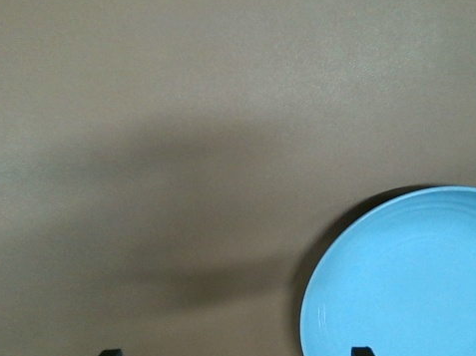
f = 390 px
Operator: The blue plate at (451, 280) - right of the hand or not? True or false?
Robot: True
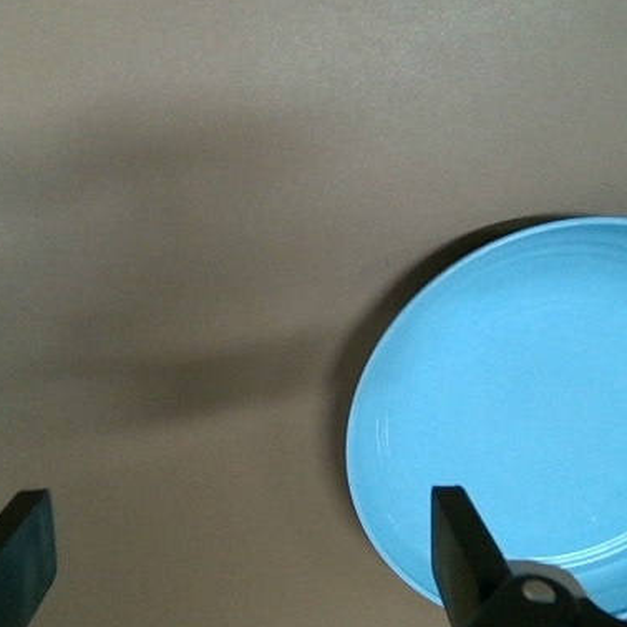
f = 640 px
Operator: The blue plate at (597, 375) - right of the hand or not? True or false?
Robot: True
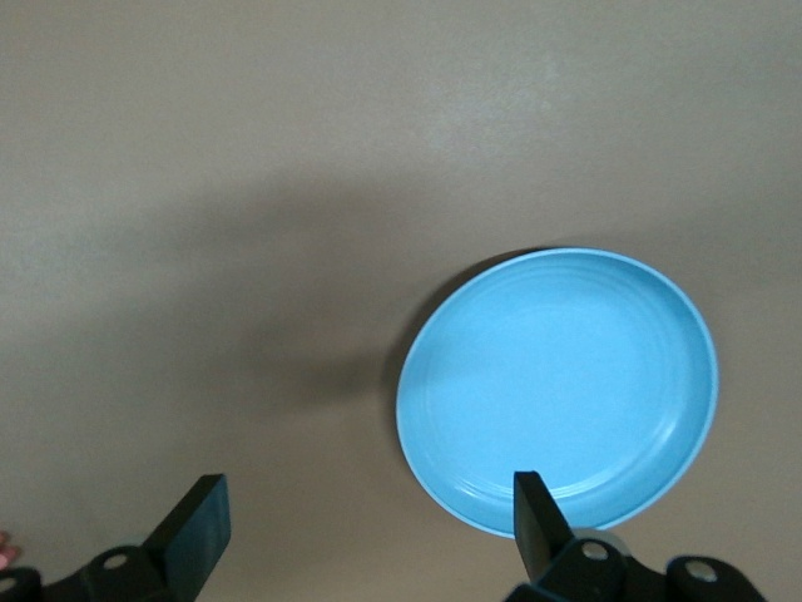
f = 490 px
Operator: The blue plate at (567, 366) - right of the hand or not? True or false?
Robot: True
